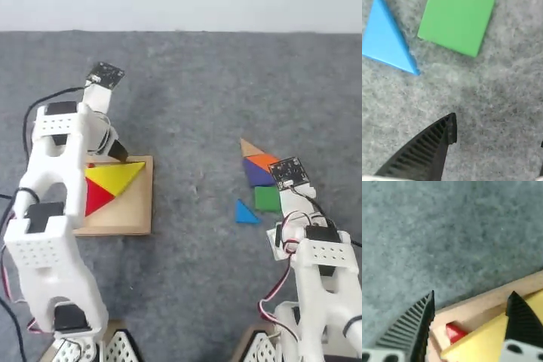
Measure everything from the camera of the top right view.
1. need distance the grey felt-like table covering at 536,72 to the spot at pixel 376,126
about 0.108 meters
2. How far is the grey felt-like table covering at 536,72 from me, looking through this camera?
about 0.121 meters
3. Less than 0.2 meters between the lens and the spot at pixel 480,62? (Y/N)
Y
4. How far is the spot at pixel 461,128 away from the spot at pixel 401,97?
about 0.043 meters
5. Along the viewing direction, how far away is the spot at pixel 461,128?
about 0.128 meters
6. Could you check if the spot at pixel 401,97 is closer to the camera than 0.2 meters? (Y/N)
Y
